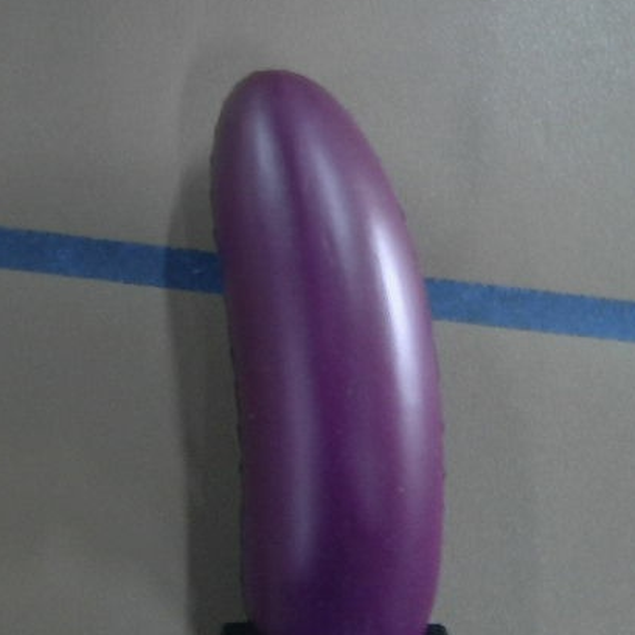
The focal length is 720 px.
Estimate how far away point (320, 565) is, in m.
0.135
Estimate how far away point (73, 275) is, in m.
0.176
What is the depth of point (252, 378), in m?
0.147
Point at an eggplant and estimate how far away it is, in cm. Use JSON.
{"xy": [325, 298], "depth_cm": 13.9}
